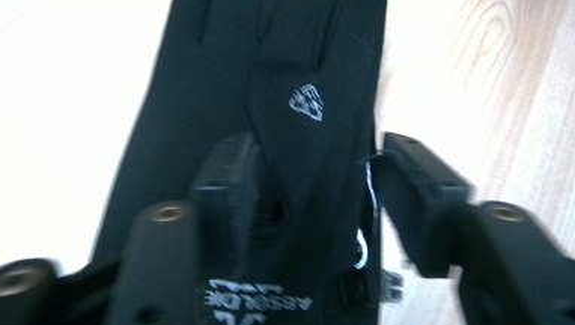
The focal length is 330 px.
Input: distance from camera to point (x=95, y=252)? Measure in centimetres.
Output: 12.5 cm.
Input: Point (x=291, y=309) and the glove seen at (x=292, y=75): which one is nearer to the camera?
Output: Point (x=291, y=309).
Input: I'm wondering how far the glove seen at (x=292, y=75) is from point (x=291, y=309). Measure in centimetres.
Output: 10.6 cm.
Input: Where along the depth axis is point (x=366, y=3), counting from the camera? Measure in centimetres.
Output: 18.2 cm.
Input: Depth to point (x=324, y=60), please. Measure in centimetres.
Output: 16.7 cm.
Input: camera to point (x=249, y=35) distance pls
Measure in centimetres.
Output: 17.0 cm.
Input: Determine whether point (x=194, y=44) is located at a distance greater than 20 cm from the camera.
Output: No.
